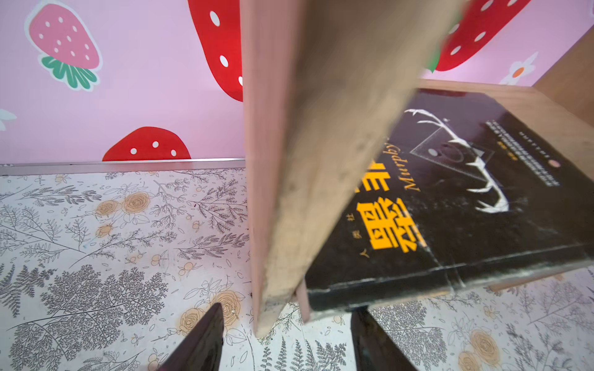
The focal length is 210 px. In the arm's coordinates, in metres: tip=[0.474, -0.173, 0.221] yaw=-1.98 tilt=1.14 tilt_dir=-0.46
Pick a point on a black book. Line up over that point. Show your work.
Black book: pixel (469, 209)
Where the gripper would land: (286, 315)
Offset right in the image ~ 0.094 m
Offset up in the image ~ 0.044 m
Image right, in the arm's axes = (cos(yaw), sin(yaw)) = (cos(-1.98), sin(-1.98)) = (-0.398, -0.917)
Image up, in the arm's axes = (-sin(yaw), cos(yaw)) = (0.917, -0.398)
Move = offset right * image right + offset up * image up = 0.094 * (-0.398, -0.917) + 0.044 * (0.917, -0.398) = (0.003, -0.104) m
Goal = tip + move = (0.474, -0.173) + (0.003, -0.104) = (0.477, -0.277) m
Distance to move = sqrt(0.003**2 + (-0.104)**2) = 0.104 m
Already lined up (within 0.02 m)? 0.104 >= 0.02, so no
